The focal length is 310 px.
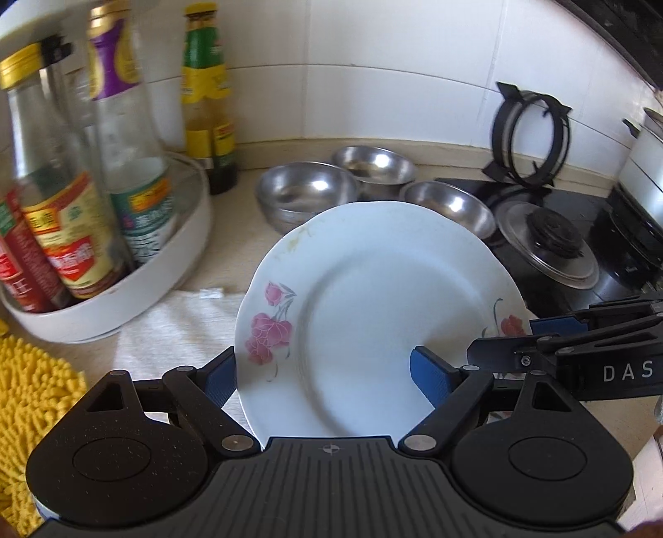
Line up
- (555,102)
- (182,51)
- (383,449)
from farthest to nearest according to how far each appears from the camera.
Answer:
1. (555,102)
2. (182,51)
3. (383,449)

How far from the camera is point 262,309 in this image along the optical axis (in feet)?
0.457

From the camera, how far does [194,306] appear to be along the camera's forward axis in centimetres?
26.1

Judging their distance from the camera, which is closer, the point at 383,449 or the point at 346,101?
the point at 383,449

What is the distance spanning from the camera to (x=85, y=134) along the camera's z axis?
0.504 feet

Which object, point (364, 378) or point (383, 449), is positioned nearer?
point (383, 449)

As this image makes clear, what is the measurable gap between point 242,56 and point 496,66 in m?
0.399

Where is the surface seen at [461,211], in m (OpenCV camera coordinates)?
(0.159, -0.081, 0.350)

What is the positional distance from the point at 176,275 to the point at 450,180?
16.10 inches

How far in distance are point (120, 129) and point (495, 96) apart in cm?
54.4

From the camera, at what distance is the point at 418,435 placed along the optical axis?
62 mm

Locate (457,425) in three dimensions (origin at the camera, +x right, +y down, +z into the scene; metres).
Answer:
(0.030, 0.036, 0.065)

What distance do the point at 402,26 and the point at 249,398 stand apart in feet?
1.540

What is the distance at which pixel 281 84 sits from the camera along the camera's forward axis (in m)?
0.362

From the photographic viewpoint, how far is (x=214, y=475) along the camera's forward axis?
0.051 m

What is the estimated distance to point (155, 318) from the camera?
0.246 m

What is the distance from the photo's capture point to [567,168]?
54.0 centimetres

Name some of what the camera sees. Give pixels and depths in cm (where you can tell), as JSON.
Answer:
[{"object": "white cloth", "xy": [178, 326], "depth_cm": 24.3}, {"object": "white turntable rack", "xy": [124, 282], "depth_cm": 21.2}, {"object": "yellow mat", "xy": [33, 393]}, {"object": "black stove", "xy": [580, 248], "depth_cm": 34.1}]
